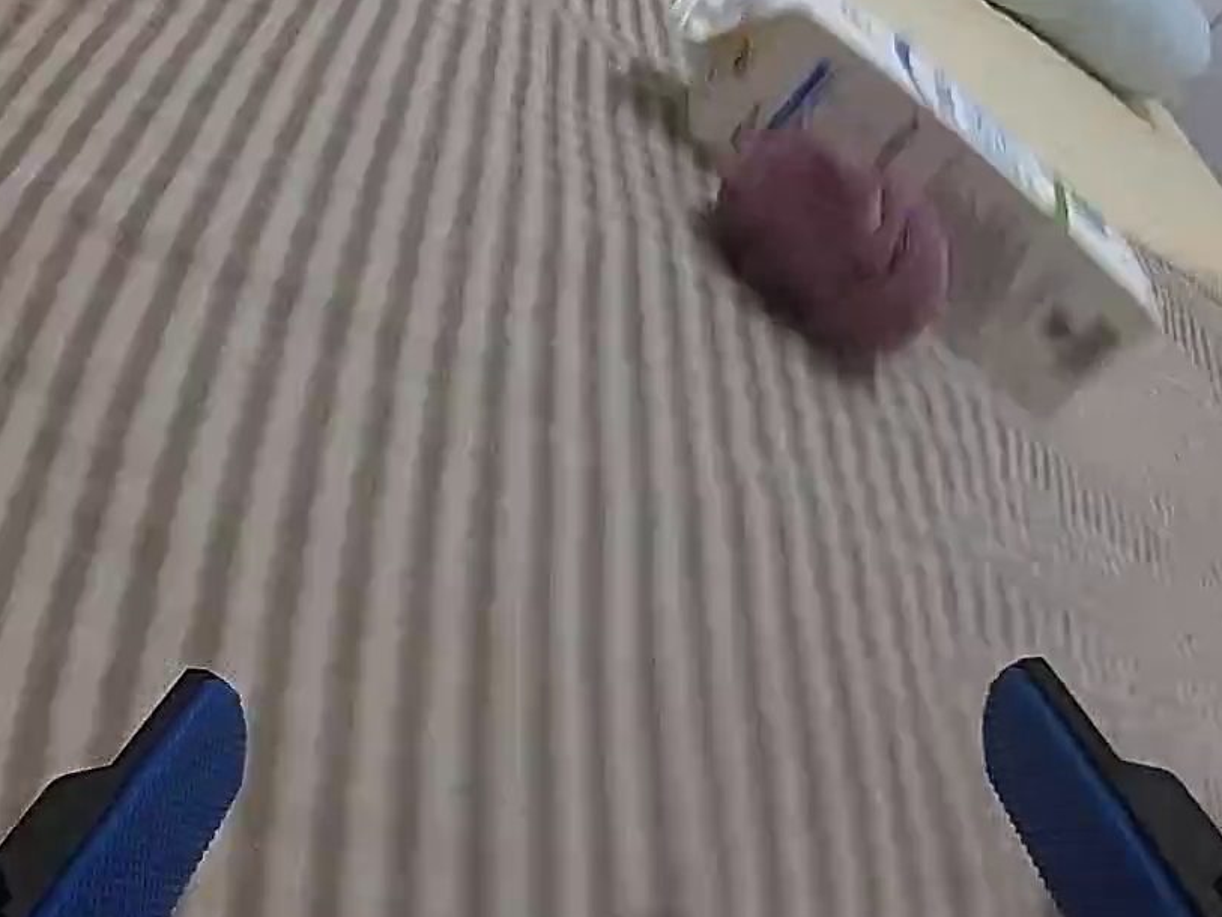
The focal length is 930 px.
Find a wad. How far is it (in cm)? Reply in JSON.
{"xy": [836, 251], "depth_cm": 26.6}
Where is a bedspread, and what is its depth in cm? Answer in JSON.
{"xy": [172, 311], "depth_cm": 17.6}
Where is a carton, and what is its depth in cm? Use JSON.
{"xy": [938, 176], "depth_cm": 30.9}
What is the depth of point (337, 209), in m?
0.216
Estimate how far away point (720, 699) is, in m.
0.191
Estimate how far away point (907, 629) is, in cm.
23.7
